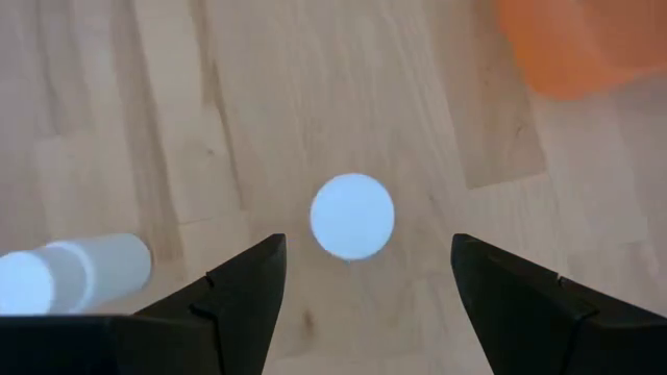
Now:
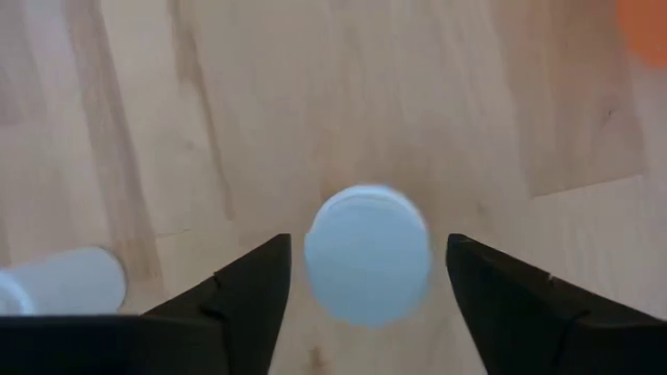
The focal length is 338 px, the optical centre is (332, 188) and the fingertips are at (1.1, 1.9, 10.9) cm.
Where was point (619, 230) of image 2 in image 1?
[534, 215]
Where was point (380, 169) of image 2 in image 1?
[358, 168]
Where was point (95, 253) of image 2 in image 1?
[127, 239]
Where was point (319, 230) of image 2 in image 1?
[315, 211]
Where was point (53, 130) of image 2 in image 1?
[98, 139]
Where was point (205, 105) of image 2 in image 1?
[224, 122]
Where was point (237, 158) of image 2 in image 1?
[248, 163]
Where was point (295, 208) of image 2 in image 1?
[292, 201]
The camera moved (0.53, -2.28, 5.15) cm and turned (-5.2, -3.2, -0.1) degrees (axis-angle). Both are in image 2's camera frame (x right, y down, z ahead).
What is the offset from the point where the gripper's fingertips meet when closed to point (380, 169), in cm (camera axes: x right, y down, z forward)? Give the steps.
In image 1: (358, 168)
Lens distortion: small
With the camera's turn undone = (358, 168) rotated by (5.2, 3.2, 0.1) degrees = (378, 137)
Parallax in y = 137 - 169 = -32 px
Pixels from centre = 137 - 188 = -51 px
Depth = (focal length * move down - pixels from centre * move ahead) / parallax = (338 * (-2.28) - (-51) * 5.15) / (-32) = (-770.64 - (-262.65)) / (-32) = -507.99 / (-32) = 15.9 cm
Right of the camera = (x - centre x) * depth / focal length = (380 - 332) * 15.9 / 338 = 2.3 cm
Down from the camera = (y - centre y) * depth / focal length = (169 - 188) * 15.9 / 338 = -0.9 cm
Offset = (right, down, depth) - fingertips = (2.3, -0.9, 15.9) - (1.1, 1.9, 10.9) = (1.2, -2.8, 5.0) cm
If I closed now, would that point be between the fingertips? no
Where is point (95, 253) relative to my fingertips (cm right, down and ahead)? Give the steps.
In image 1: (127, 239)
Lens distortion: small
With the camera's turn undone = (127, 239) rotated by (5.2, 3.2, 0.1) degrees = (154, 207)
Parallax in x = 154 - 95 = 59 px
Pixels from centre = 154 - 332 = -178 px
Depth = (focal length * move right - pixels from centre * move ahead) / parallax = (338 * 0.53 - (-178) * 5.15) / 59 = (179.14 - (-916.7)) / 59 = 1095.84 / 59 = 18.6 cm
Right of the camera: about -13.2 cm
Down from the camera: about 3.6 cm
Offset = (right, down, depth) - fingertips = (-13.2, 3.6, 18.6) - (1.1, 1.9, 10.9) = (-14.3, 1.7, 7.7) cm
If I closed now, would that point be between the fingertips? no
